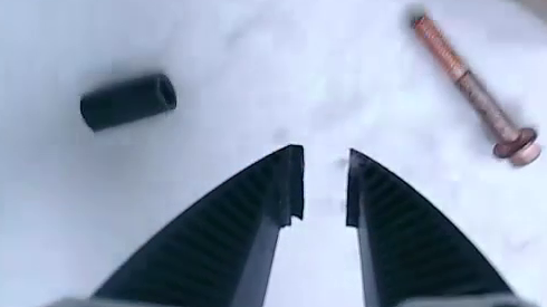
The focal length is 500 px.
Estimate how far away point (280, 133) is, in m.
0.22
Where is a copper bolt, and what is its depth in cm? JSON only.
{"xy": [470, 84], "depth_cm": 20.2}
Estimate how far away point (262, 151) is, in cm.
21.8
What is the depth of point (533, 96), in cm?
21.0
